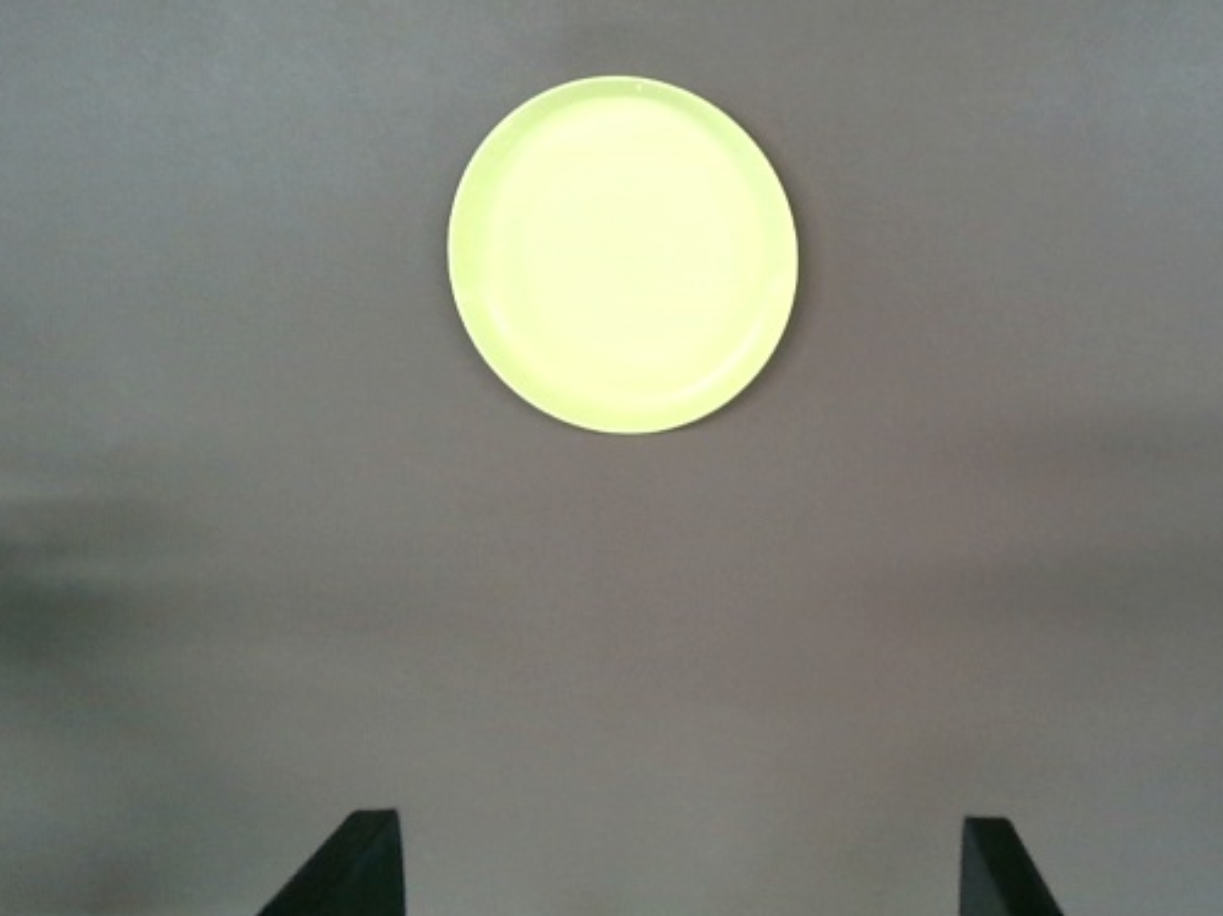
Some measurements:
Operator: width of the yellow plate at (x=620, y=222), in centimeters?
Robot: Close to 18.6 cm.
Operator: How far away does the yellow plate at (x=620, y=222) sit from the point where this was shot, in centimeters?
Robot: Roughly 50.9 cm.
